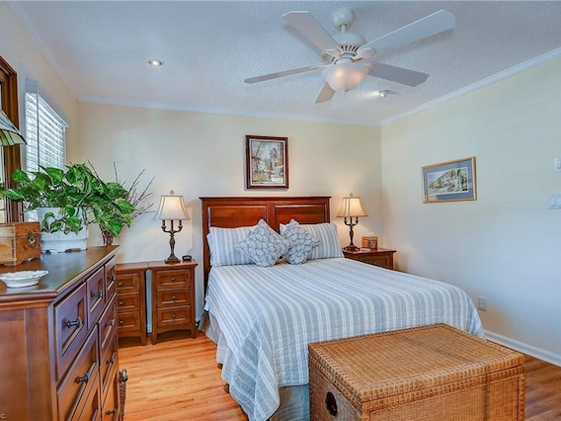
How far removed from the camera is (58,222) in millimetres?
1649

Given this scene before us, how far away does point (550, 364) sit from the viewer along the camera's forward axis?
271 centimetres

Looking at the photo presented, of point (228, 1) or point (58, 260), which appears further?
point (228, 1)

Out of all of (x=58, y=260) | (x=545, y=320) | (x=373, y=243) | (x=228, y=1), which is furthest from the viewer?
(x=373, y=243)

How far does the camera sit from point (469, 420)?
1.64m

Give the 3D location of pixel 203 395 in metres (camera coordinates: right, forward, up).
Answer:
(-0.54, 2.40, -1.30)

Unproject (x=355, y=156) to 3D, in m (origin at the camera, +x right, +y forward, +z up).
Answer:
(1.03, 4.66, 0.74)

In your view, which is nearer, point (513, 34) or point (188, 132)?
point (513, 34)

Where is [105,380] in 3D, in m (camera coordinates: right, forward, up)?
(-0.79, 1.55, -0.77)

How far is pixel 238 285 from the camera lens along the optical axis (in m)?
2.64

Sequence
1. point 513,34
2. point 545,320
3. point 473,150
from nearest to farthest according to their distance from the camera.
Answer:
point 513,34
point 545,320
point 473,150

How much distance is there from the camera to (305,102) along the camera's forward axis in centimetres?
380

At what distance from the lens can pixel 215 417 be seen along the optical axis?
2.15 m

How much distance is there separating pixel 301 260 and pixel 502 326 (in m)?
1.97

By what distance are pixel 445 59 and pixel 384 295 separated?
1989 millimetres

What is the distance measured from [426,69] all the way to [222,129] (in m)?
2.26

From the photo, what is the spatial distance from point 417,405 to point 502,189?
7.90ft

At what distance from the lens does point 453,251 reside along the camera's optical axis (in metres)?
3.67

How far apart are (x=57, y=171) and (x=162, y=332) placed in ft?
8.08

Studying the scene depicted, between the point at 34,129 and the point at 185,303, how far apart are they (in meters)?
2.02

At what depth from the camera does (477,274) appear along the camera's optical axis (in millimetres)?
3399

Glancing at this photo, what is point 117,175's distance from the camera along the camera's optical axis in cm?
367

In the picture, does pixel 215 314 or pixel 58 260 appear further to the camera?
pixel 215 314
